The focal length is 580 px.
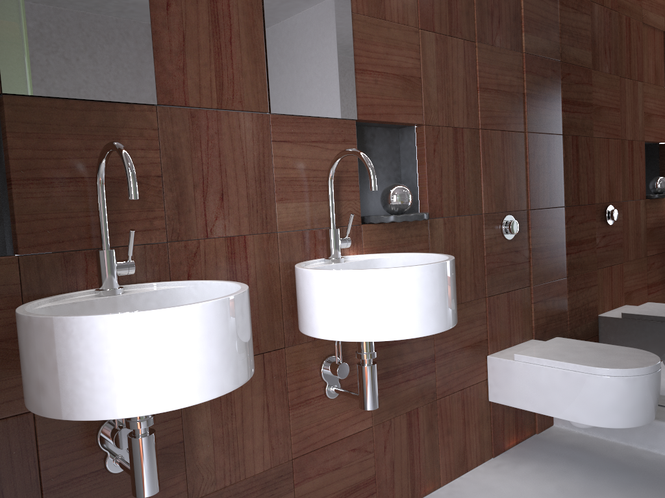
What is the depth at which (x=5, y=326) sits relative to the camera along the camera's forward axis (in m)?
1.13

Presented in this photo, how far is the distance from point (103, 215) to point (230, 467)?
0.72m

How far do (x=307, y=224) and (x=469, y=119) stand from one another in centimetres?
86

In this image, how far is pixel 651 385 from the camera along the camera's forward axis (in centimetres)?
187

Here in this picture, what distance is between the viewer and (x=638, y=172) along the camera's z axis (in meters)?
2.32

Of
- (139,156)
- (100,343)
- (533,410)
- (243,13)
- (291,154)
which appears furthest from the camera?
(533,410)

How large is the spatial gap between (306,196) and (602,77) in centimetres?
153

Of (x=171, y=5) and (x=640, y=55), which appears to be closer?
(x=171, y=5)

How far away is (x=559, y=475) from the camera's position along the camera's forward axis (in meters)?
2.08

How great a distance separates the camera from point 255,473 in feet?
5.00

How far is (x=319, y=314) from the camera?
4.49ft

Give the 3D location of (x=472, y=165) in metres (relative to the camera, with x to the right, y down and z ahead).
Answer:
(0.52, -0.31, 2.13)

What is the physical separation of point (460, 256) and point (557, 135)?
2.77ft

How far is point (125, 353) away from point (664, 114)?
2196 millimetres

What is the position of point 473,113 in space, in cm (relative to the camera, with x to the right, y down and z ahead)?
(52, -50, 213)

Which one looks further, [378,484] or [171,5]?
[378,484]

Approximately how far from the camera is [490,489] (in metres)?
2.00

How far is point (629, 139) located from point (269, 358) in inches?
68.8

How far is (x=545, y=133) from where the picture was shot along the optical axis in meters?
2.44

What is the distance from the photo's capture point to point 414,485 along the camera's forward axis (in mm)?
1943

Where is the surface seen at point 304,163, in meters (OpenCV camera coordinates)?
(-0.08, -0.24, 1.61)

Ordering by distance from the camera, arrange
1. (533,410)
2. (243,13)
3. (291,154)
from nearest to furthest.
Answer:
(243,13) → (291,154) → (533,410)

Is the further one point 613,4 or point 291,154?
point 613,4
